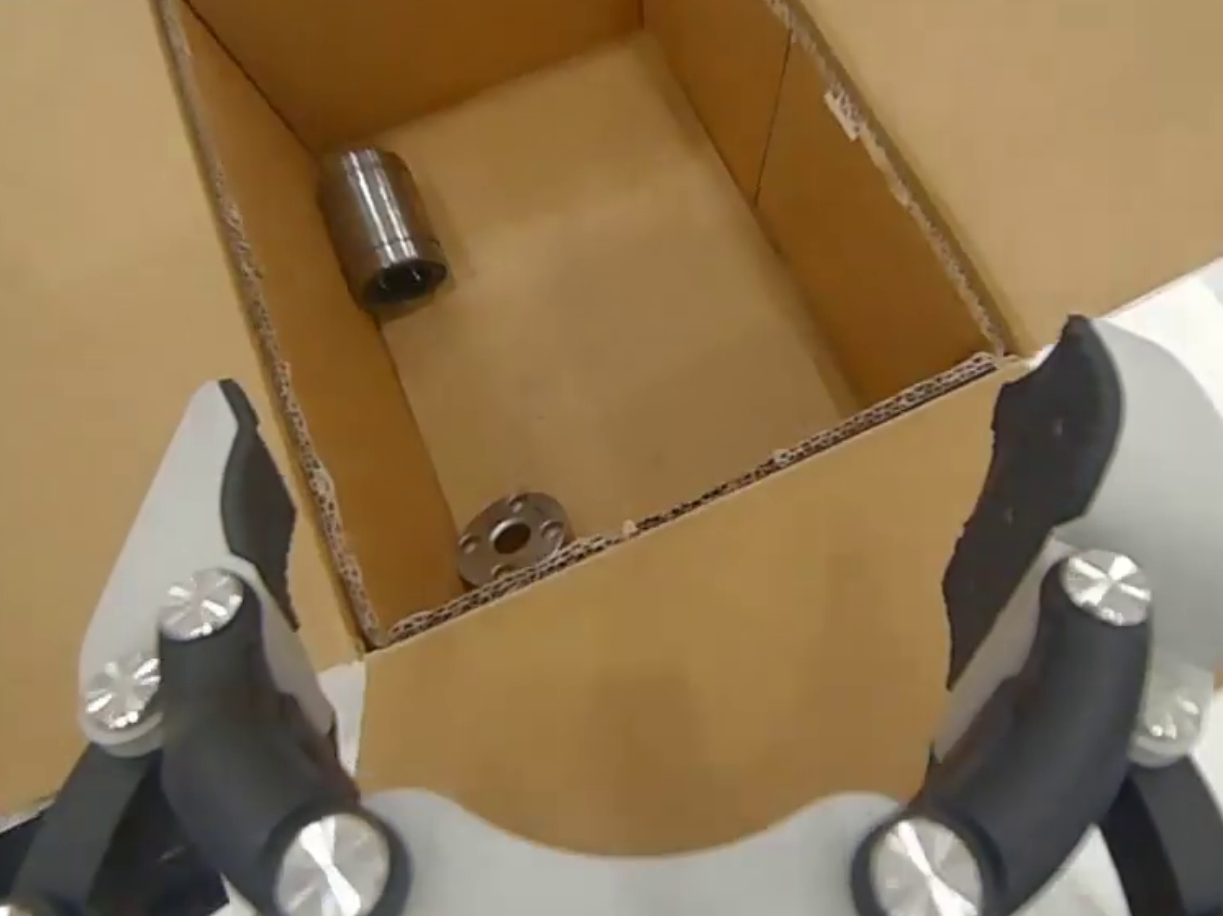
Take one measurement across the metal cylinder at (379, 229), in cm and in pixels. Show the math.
True size ≈ 8.8 cm
Opposite edges: (346, 151), (412, 307)
Size in pixels = √((412 - 346)² + (307 - 151)²) = 169 px
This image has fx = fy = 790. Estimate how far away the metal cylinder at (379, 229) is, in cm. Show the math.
Distance = focal length · true size / size in pixels = 790 · 8.8 / 169 = 41.1 cm
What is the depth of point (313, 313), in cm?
32.8
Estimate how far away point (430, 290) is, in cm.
43.2
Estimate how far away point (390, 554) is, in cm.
29.4
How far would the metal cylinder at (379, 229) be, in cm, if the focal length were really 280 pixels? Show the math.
Distance = focal length · true size / size in pixels = 280 · 8.8 / 169 = 14.6 cm
